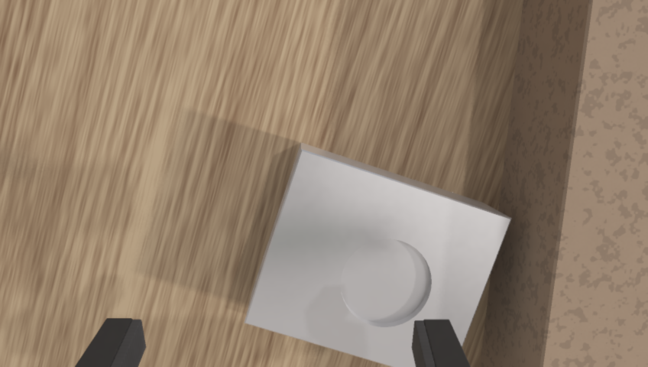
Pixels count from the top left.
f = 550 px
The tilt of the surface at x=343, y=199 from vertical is 90°.
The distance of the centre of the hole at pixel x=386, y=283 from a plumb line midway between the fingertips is 3.9 cm.
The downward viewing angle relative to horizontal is 81°.
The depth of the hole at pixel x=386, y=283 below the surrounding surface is 0.4 cm.
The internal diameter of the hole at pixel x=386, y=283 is 3.5 cm.
